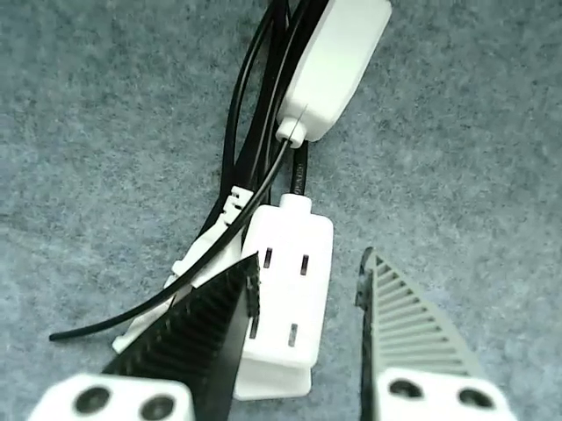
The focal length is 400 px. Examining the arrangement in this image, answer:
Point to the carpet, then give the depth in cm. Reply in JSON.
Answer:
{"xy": [457, 132], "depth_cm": 15.9}

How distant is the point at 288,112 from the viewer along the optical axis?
0.137 m

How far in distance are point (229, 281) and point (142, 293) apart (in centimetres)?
5.9

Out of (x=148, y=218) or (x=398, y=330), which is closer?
(x=398, y=330)

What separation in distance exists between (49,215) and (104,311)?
4.3cm

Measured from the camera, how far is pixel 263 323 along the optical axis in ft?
0.435

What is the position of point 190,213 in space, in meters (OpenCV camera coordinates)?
(-0.035, 0.001, 0.155)

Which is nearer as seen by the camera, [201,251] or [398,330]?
[398,330]

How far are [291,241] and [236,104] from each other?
55 millimetres

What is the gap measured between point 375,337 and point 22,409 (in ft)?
0.494

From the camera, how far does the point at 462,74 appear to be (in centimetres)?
15.8

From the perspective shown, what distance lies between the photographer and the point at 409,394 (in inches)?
2.96

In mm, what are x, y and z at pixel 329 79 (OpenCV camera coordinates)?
(17, -44, 134)

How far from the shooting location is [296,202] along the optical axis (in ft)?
0.458

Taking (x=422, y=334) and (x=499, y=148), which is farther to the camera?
(x=499, y=148)

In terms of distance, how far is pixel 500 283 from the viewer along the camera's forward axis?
0.166m

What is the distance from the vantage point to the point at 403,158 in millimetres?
159

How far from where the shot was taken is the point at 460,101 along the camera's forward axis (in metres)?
0.159

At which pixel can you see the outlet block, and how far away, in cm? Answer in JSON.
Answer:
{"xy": [285, 299], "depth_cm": 13.3}
